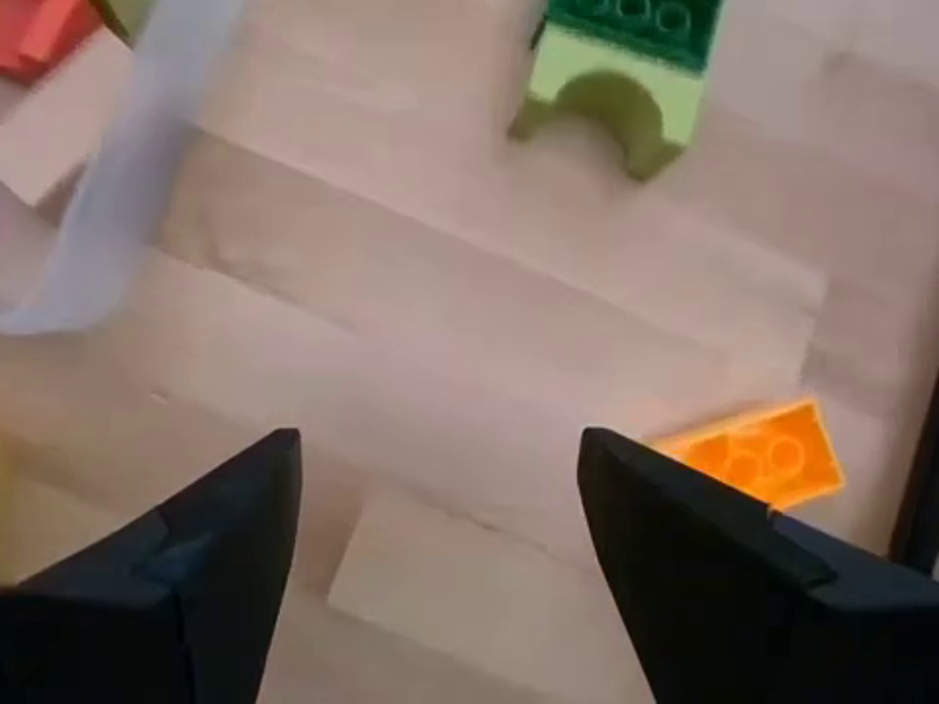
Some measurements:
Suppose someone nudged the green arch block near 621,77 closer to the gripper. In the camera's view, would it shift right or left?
left

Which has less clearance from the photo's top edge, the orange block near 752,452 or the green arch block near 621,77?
the green arch block

